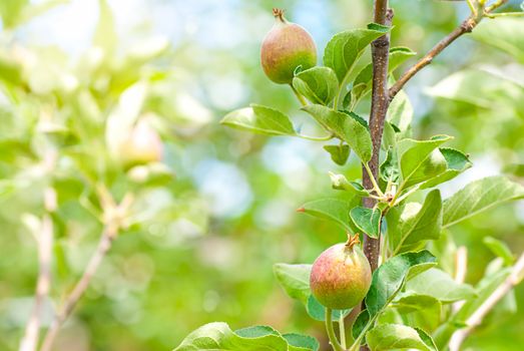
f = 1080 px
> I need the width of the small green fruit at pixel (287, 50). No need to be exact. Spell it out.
three centimetres
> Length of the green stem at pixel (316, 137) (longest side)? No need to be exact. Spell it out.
two centimetres
